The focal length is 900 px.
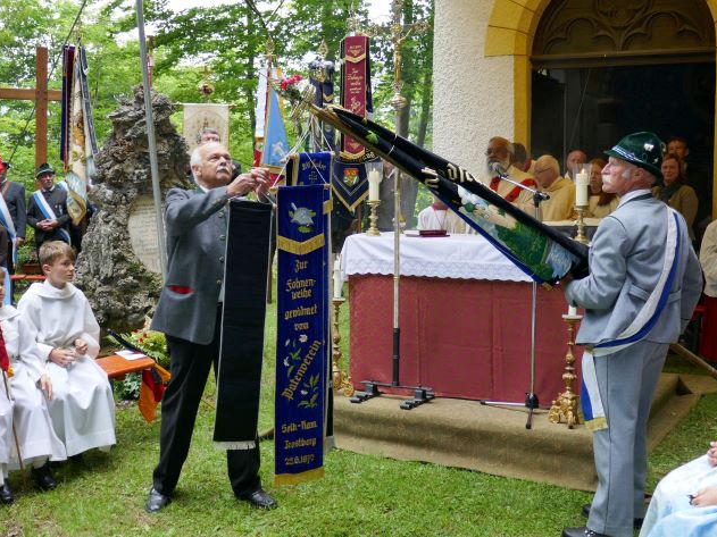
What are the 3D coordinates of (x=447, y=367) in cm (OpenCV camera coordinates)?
(63, 70, 637)

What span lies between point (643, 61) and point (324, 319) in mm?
6874

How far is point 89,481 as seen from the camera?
18.4 ft

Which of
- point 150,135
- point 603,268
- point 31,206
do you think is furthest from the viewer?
point 31,206

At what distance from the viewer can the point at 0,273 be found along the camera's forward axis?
573cm

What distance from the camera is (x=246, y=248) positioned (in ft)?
15.3

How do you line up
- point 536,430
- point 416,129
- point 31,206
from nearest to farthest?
point 536,430
point 31,206
point 416,129

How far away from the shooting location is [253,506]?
5.01m

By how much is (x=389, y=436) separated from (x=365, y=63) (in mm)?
5237

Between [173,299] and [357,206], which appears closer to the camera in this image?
[173,299]

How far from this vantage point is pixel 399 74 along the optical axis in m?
7.11

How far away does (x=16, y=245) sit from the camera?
12.8 meters

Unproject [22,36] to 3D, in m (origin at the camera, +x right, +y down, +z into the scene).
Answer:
(-8.20, -5.65, 21.96)

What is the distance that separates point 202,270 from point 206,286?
0.09m

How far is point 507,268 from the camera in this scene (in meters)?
6.04

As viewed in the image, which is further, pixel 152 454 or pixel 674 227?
pixel 152 454

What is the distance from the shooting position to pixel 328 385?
4.77m

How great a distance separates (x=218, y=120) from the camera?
11.3 meters

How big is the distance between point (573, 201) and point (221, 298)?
14.1ft

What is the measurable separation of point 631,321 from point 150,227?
21.5 feet

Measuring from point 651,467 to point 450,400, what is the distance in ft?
4.56

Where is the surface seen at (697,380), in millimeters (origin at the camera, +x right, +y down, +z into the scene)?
(3031, 1007, 8045)

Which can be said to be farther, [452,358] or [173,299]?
[452,358]
